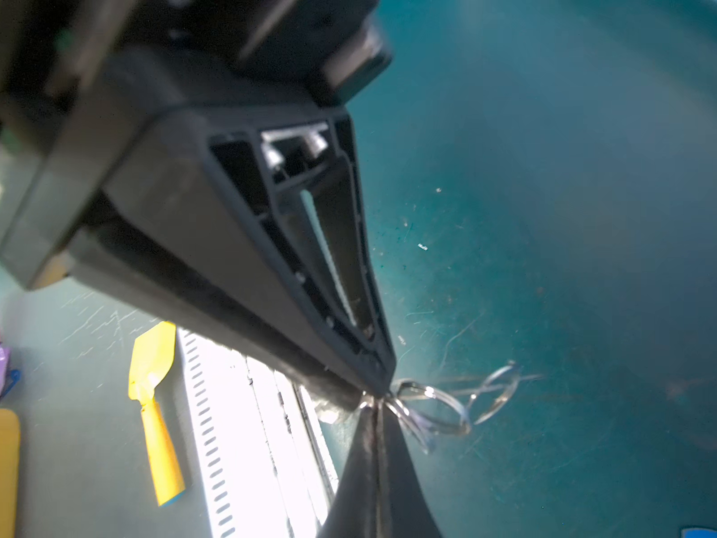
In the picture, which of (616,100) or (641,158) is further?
(616,100)

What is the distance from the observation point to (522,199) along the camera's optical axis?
36.3 centimetres

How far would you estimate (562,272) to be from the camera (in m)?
0.329

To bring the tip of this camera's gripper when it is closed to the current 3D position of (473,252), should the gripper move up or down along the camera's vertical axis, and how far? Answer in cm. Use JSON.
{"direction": "up", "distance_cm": 6.3}

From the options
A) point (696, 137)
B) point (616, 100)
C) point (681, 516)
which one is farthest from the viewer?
point (616, 100)

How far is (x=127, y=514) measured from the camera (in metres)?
0.388

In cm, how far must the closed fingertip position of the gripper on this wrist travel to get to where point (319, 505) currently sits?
30.5

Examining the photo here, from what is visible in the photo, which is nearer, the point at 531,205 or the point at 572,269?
the point at 572,269

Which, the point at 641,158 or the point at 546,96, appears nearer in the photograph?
the point at 641,158

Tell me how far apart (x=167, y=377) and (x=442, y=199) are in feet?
1.412

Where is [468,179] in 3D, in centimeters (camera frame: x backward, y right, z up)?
(-38.9, 14.8, 11.3)

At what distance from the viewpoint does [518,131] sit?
1.280 feet

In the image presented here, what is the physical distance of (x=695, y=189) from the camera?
31.5 cm

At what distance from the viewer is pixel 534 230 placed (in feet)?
1.146

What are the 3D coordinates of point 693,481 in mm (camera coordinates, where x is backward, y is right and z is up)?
(-259, 286, -169)

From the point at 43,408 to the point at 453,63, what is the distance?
77.5 centimetres

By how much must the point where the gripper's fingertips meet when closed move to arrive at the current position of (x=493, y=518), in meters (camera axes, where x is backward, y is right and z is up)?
(-0.193, 0.123, -0.171)

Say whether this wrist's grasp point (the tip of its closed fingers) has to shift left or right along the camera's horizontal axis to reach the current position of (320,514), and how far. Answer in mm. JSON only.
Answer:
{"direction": "left", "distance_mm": 42}

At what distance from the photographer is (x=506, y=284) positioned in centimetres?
34.2

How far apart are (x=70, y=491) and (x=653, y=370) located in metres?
0.680

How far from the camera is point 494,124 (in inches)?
15.83

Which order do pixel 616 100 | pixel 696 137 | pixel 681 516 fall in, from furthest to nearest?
pixel 616 100 > pixel 696 137 > pixel 681 516

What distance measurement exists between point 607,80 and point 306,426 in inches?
22.35

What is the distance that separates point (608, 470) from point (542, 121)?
0.374 metres

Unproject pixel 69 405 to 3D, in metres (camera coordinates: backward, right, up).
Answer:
(-0.456, -0.405, -0.177)

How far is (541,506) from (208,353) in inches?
15.86

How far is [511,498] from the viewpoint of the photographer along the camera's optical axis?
291mm
